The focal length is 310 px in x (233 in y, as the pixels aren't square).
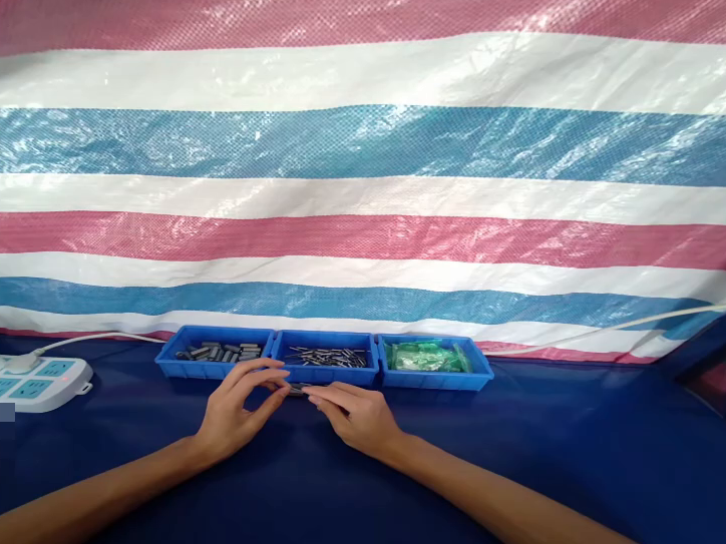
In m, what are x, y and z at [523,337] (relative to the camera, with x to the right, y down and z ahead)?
(0.254, 0.140, 0.526)

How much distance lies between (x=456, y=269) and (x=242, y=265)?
278 millimetres

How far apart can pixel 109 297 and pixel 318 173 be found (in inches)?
14.62

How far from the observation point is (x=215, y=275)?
401 millimetres

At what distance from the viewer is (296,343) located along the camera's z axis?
1.562 ft

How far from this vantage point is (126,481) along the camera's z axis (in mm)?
226

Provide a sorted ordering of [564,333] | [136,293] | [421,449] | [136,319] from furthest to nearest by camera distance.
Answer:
[564,333], [136,319], [136,293], [421,449]

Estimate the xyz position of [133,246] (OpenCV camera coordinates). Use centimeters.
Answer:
(-28.3, -4.3, 36.2)

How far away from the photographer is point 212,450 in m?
0.270

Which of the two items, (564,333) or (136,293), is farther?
(564,333)

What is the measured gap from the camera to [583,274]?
447mm

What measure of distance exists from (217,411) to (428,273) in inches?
12.88

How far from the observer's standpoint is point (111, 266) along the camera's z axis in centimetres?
36.7

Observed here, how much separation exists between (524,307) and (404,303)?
17.0 centimetres

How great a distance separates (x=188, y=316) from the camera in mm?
446

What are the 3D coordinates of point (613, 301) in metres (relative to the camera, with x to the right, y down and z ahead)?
(0.357, 0.059, 0.498)

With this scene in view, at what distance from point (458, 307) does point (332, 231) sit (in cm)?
23.9

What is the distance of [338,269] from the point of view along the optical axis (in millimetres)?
413

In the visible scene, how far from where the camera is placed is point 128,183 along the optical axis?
34.1cm

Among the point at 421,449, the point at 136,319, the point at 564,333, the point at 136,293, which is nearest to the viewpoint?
the point at 421,449

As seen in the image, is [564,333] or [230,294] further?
[564,333]

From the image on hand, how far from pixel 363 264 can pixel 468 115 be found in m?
0.217
